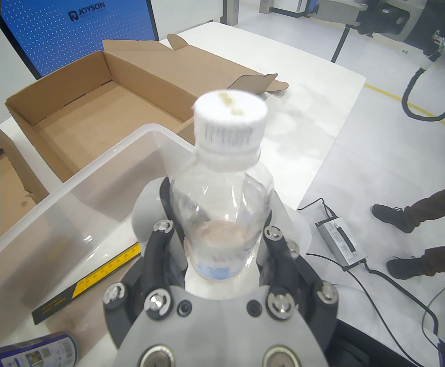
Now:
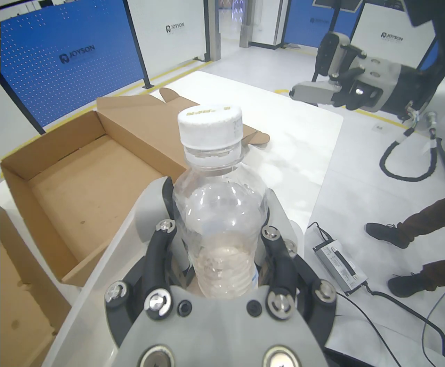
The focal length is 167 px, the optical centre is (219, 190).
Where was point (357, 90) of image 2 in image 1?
[384, 9]
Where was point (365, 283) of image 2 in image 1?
[364, 260]
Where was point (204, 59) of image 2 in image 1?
[220, 22]
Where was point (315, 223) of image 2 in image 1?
[320, 200]
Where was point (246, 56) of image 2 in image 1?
[266, 22]
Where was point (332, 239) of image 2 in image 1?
[336, 217]
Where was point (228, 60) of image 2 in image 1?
[246, 25]
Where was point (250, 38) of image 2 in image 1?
[272, 3]
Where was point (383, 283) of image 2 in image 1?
[382, 263]
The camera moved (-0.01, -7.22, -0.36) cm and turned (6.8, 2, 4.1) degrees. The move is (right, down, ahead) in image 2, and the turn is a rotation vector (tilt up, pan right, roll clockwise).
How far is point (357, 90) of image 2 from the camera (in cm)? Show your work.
Match in image 1: (384, 9)
Lens distortion: too large to triangulate
Estimated depth ≈ 17.5 cm
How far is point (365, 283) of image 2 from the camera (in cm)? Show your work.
Match in image 1: (364, 260)
Lens distortion: too large to triangulate
Estimated depth ≈ 83.2 cm
